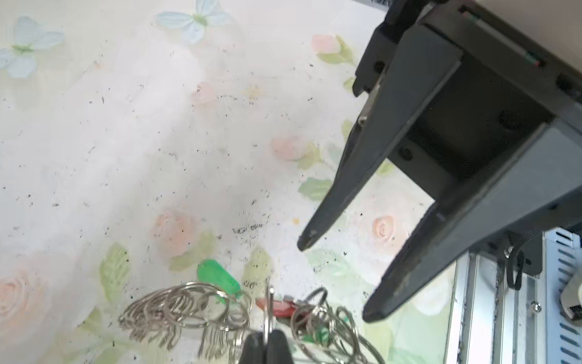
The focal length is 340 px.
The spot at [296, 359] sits 12.5 inches from the camera.
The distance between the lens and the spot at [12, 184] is 13.7 inches.
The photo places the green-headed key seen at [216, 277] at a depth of 13.3 inches.
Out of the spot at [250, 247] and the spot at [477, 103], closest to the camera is the spot at [477, 103].
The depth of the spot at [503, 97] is 4.7 inches.
